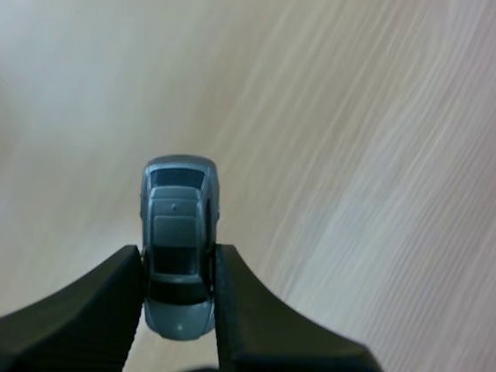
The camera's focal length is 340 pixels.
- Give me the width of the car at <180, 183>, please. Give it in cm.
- 2.3 cm
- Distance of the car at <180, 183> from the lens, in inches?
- It's about 4.1 in away.
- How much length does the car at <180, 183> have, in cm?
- I'd guess 6.1 cm.
